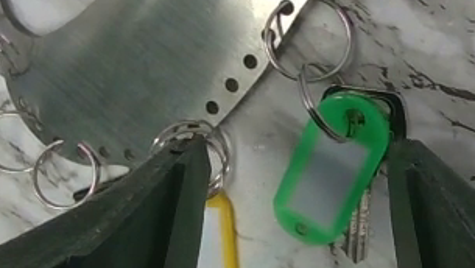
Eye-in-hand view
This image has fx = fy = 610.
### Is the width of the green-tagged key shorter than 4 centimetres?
yes

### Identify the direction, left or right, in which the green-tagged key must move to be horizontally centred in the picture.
left

